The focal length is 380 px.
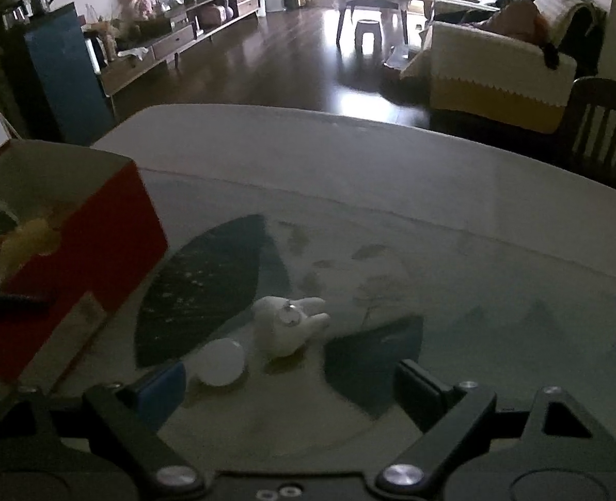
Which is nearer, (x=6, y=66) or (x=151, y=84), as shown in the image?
(x=6, y=66)

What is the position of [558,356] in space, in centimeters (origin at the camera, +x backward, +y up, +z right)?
(-26.5, -8.4, 21.2)

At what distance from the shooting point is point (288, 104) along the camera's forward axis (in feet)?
7.331

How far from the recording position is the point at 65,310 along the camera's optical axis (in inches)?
10.21

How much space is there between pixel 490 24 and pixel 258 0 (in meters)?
3.000

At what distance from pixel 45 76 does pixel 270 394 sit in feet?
7.489

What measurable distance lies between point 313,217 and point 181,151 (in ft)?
0.755

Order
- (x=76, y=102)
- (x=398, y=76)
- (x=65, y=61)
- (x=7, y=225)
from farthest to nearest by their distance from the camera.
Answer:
(x=398, y=76) > (x=76, y=102) > (x=65, y=61) > (x=7, y=225)

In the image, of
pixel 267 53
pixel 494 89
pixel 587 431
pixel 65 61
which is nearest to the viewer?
pixel 587 431

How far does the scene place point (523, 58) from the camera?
4.420 feet

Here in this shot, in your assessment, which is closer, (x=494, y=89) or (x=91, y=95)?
(x=494, y=89)

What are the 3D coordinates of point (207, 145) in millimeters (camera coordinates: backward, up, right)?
(-497, 144, -135)

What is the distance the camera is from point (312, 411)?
0.254 meters

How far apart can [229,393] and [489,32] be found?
1841 mm

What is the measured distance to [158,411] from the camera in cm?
10.1

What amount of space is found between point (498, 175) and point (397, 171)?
0.129 metres

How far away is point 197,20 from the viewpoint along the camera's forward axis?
9.738 feet

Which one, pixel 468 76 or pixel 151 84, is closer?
pixel 468 76

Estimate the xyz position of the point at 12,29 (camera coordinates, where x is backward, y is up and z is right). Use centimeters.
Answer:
(-141.8, 130.4, -163.8)

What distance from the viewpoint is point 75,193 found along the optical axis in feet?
1.261

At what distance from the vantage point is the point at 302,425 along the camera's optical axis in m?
0.247

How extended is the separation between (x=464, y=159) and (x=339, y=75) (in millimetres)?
2354

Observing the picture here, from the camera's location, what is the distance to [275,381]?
270 millimetres
